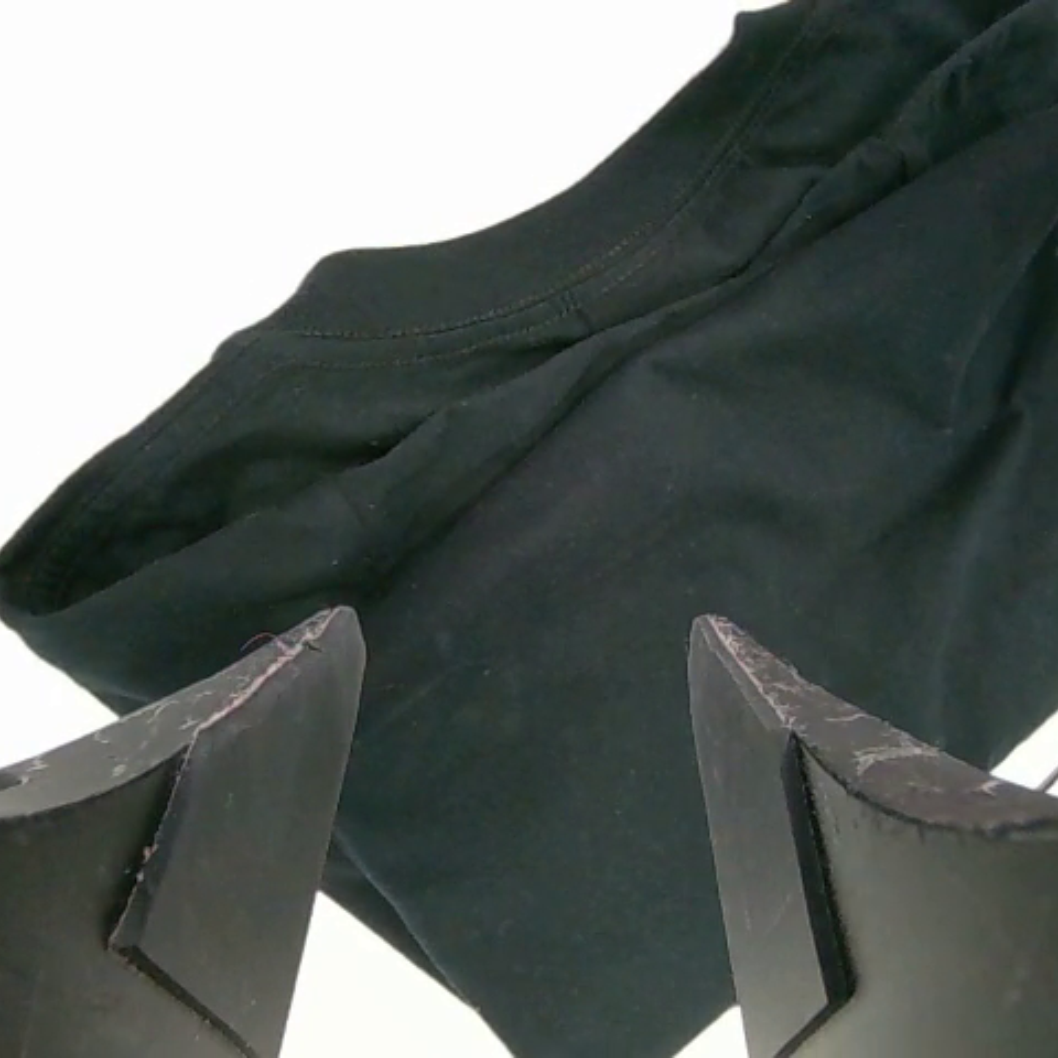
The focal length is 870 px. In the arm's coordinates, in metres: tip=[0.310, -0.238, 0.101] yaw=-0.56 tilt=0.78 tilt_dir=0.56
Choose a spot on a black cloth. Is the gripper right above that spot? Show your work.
Black cloth: at (785, 380)
Going straight down, the gripper lands at: (433, 566)
Gap right in the image ~ 0.095 m
Gap up in the image ~ 0.042 m
Image right, in the arm's axes = (cos(yaw), sin(yaw)) = (cos(-0.56), sin(-0.56)) = (0.847, -0.531)
Image up, in the arm's axes = (-sin(yaw), cos(yaw)) = (0.531, 0.847)
Move = gap right * image right + gap up * image up = 0.095 * (0.847, -0.531) + 0.042 * (0.531, 0.847) = (0.103, -0.015) m
New position = tip + move = (0.310, -0.238) + (0.103, -0.015) = (0.413, -0.253) m
Distance to move = sqrt(0.103**2 + (-0.015)**2) = 0.104 m
Lined up (within 0.02 m)? 0.104 >= 0.02, so no
